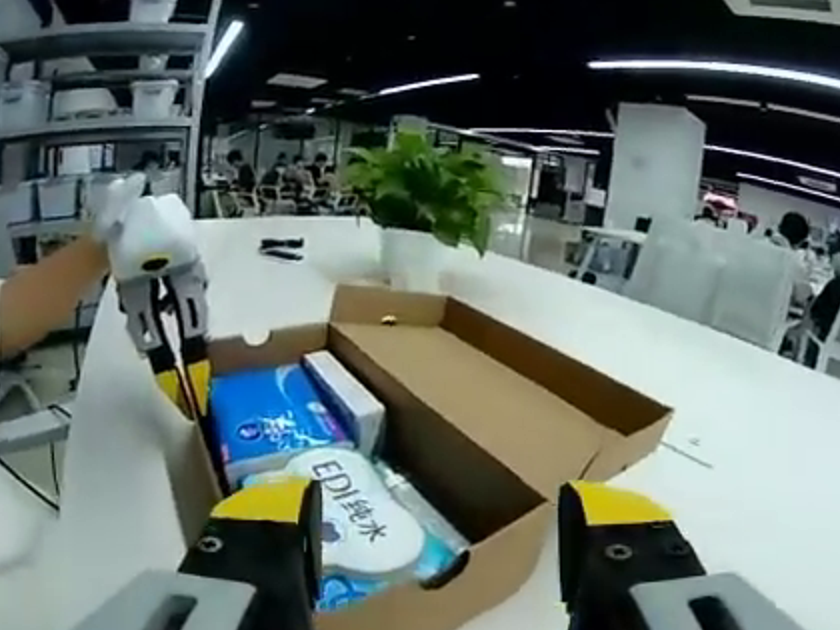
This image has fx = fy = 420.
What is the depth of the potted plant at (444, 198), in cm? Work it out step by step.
True size ≈ 26.1 cm
Endpoints: (380, 226), (496, 177)
Size in pixels = √((496 - 380)² + (226 - 177)²) = 126 px
Depth = focal length × true size / size in pixels = 420 × 26.1 / 126 = 87.0 cm
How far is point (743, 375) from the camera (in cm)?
60.6
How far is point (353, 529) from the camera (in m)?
0.203
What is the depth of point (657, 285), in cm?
107.1
